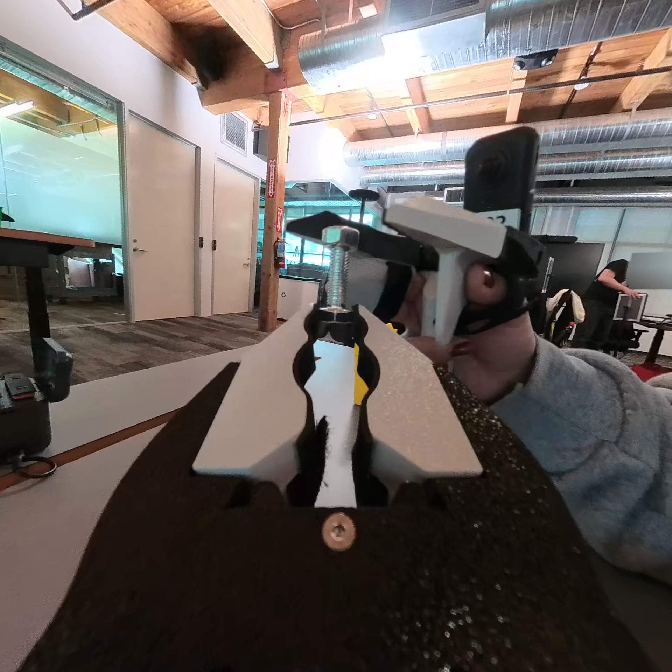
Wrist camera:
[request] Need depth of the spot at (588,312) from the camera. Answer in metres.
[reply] 3.384 m
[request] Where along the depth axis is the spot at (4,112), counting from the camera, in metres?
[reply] 2.393 m
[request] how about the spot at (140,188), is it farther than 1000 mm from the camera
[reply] yes
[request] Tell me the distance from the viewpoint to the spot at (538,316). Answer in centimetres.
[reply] 270.5 cm
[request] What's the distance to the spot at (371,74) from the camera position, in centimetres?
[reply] 244.8 cm
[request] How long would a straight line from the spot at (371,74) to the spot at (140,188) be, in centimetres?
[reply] 286.3 cm
